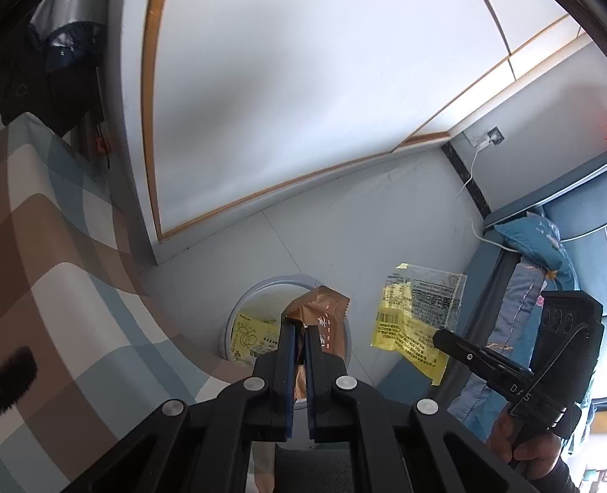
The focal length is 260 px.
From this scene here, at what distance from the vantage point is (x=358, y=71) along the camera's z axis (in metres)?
0.292

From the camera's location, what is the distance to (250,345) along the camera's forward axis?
47.0 cm

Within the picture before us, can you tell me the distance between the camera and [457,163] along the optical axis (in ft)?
4.258

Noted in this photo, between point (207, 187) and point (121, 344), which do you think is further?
point (207, 187)

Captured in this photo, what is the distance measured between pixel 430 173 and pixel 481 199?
463mm

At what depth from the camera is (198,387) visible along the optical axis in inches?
7.95

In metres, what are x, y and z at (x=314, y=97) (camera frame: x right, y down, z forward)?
(0.015, -0.201, 0.309)

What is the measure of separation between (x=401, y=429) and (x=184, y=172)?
0.336 meters

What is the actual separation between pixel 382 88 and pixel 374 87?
2.8 cm

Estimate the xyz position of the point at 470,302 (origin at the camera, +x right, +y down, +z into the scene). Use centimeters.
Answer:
(51.6, 15.9, 66.7)

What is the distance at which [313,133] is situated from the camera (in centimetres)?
41.6

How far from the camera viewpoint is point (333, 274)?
0.679 metres

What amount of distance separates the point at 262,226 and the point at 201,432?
1.959ft

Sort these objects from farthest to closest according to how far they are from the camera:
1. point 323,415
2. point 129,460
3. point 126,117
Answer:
point 126,117 > point 323,415 > point 129,460

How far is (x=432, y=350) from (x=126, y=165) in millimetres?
358

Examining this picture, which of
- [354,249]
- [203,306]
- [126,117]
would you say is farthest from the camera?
[354,249]

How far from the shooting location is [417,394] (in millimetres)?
477

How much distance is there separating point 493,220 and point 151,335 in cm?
153.3

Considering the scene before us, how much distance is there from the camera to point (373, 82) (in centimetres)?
33.6

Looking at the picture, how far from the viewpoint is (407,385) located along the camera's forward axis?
527 millimetres

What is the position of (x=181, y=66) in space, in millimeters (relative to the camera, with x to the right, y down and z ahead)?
(-93, -146, 152)

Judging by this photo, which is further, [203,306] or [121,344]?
[203,306]
